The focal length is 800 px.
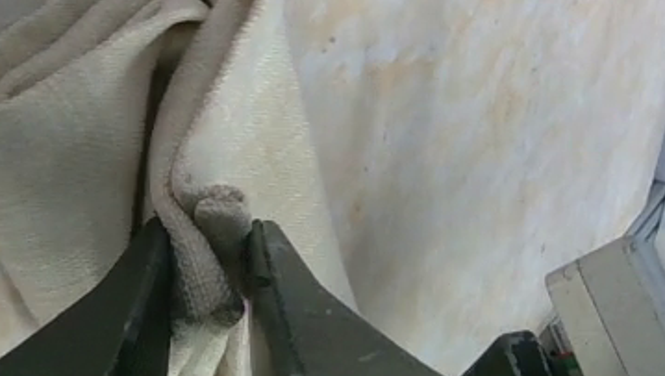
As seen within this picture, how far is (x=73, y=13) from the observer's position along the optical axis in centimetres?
15.4

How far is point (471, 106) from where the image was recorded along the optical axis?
0.357 metres

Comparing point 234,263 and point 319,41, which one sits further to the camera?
point 319,41

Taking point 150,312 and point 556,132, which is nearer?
point 150,312

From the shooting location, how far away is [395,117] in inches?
11.73

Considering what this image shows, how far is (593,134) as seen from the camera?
546 mm

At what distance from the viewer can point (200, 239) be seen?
14.4 cm

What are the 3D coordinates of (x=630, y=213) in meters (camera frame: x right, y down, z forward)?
(0.249, 0.020, 0.728)

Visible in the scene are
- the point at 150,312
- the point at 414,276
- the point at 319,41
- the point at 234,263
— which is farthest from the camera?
the point at 414,276

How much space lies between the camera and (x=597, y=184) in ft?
1.949

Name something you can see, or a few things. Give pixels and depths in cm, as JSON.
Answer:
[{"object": "napkin", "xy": [108, 110], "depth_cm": 14.5}]

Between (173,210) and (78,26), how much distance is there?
4.2cm

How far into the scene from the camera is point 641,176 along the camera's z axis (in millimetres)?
719

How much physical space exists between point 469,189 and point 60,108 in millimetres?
271

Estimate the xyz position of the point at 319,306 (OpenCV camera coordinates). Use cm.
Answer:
(-0.2, 1.5, 10.3)

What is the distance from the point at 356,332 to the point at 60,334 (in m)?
0.034

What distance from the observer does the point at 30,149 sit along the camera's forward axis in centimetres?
14.1

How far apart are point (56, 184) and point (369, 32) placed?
5.53 inches
